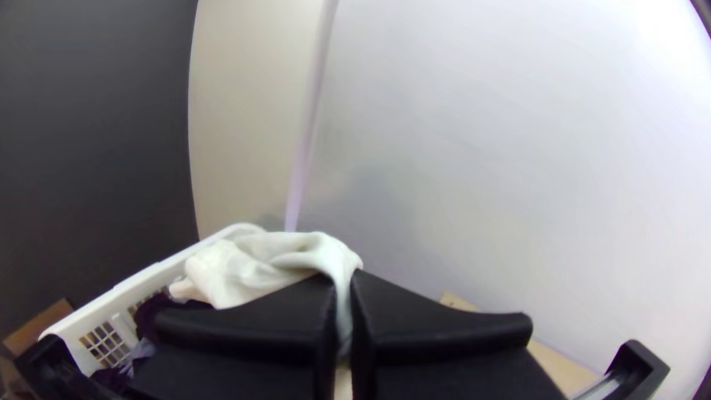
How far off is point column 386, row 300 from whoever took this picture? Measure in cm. 6.2
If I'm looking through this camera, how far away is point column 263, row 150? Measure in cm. 65.0
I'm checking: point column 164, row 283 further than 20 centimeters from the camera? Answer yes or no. Yes.
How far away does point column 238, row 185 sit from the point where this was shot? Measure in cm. 76.5
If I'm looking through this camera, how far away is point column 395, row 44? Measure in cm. 41.4
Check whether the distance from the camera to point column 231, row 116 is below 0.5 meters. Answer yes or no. No.
